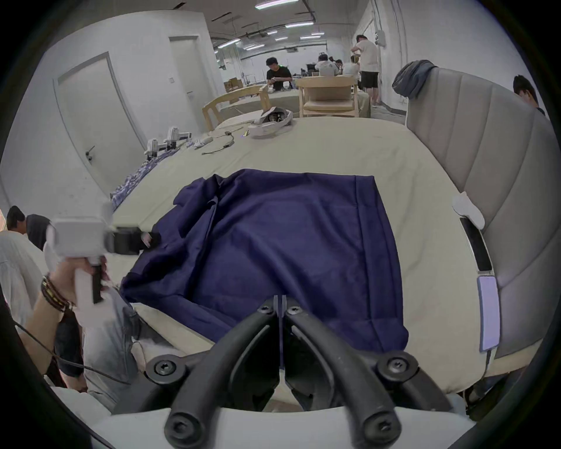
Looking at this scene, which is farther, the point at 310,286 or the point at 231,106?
the point at 231,106

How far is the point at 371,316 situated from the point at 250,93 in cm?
185.5

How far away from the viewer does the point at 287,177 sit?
16.10 inches

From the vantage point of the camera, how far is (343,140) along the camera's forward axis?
575 mm

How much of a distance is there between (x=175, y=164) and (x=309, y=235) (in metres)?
0.86

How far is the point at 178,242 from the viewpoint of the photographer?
317mm

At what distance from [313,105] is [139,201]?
1.56m

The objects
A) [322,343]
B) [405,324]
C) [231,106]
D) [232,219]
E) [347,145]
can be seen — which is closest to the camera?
[322,343]

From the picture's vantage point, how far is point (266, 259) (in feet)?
0.96

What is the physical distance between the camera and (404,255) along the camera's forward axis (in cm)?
25.2

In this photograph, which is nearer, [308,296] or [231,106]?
[308,296]

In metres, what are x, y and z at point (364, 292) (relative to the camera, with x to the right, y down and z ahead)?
(0.135, 0.107, 0.231)

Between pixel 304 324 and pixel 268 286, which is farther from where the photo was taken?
pixel 268 286

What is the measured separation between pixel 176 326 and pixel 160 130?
280.3 centimetres

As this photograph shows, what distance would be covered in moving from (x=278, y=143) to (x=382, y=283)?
0.62 m

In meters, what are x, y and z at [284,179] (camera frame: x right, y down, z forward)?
(0.009, -0.115, 0.409)

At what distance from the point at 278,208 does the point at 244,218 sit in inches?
3.23

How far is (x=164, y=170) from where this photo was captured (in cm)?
76.6

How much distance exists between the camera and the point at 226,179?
41.8cm

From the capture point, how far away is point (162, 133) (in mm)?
1881

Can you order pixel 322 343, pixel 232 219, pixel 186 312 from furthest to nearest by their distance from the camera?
pixel 232 219 → pixel 186 312 → pixel 322 343

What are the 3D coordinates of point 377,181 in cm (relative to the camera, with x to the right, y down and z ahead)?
(26.0, -11.5, 38.7)

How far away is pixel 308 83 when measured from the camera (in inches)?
40.45
